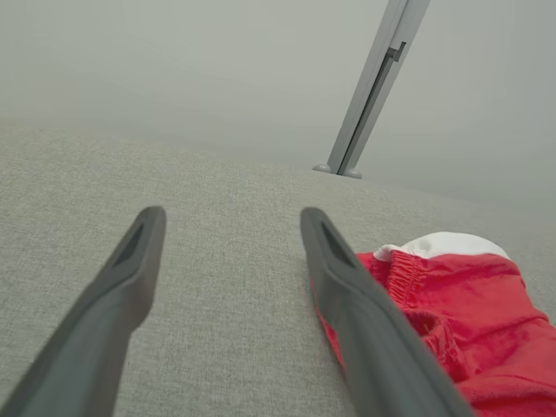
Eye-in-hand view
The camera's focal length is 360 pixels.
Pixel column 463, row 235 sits 11 inches from the camera.
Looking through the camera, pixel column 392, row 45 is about 26 inches away.
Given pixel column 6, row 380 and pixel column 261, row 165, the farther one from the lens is pixel column 261, row 165.
